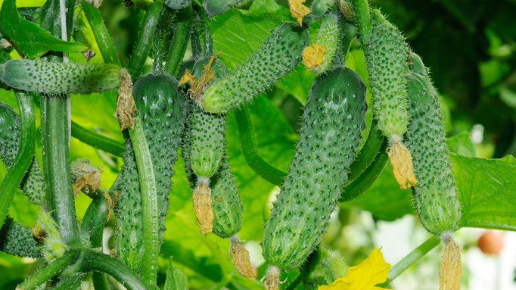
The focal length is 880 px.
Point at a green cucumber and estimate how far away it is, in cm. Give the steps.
Position in the image: (316, 168)
Opposite edges: (281, 268), (351, 70)
Apparent size = √((351 − 281)² + (268 − 70)²) = 210 px
Physical size ≈ 9.4 cm
Distance from the camera = focal length × physical size ÷ apparent size = 880 × 9.4 ÷ 210 = 39.4 cm
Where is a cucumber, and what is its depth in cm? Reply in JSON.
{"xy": [433, 178], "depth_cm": 39.6}
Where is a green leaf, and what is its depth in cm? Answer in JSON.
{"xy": [30, 33], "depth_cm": 36.6}
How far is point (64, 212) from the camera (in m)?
0.377
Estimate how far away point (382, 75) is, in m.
0.382
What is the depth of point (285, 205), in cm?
39.0
